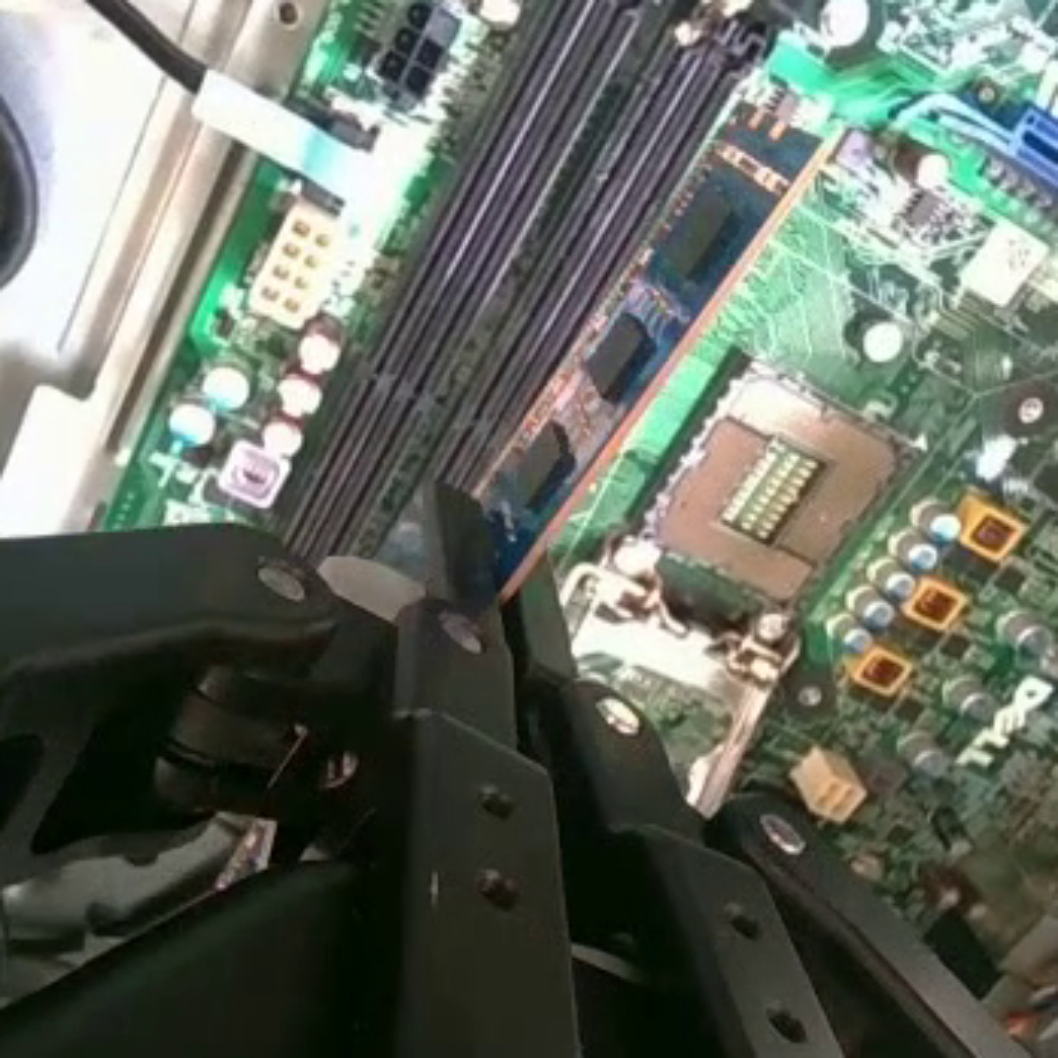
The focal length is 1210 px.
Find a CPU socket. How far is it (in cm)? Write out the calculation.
Pixel: (764, 500)
Edges: (734, 578), (824, 399)
Size in pixels = sqrt((824 - 734)^2 + (578 - 399)^2) = 200 px
True size ≈ 4.0 cm
Distance from the camera = focal length * true size / size in pixels = 1210 * 4.0 / 200 = 24.2 cm
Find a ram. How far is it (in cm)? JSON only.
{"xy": [664, 305], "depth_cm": 13.8}
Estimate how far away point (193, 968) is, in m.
0.07
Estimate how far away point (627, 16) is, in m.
0.20
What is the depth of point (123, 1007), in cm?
6.9
